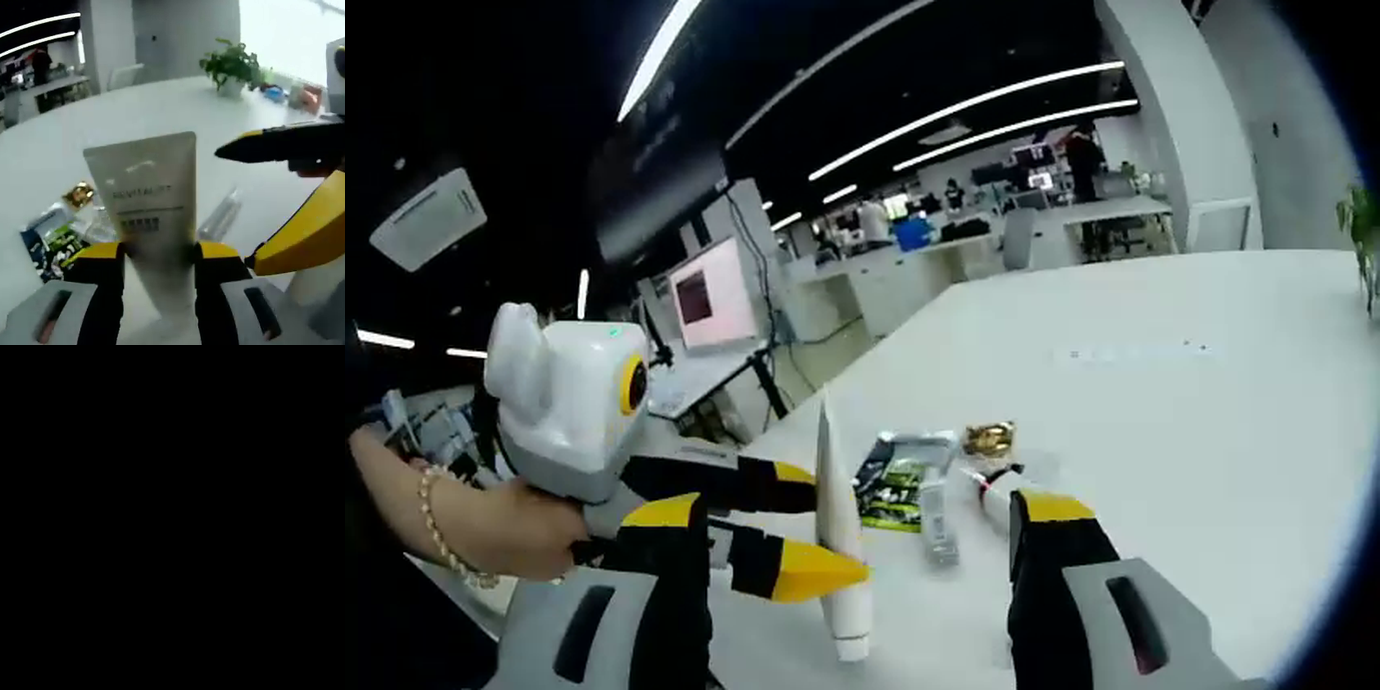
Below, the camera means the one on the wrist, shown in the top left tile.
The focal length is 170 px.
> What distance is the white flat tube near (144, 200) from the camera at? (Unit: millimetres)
91
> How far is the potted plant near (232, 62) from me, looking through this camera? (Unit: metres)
0.744
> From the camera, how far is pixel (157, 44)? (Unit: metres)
2.649
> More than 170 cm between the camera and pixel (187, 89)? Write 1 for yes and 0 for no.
0
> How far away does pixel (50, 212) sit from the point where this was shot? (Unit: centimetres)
27.6
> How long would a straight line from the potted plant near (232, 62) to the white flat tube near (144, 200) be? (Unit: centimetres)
94.1
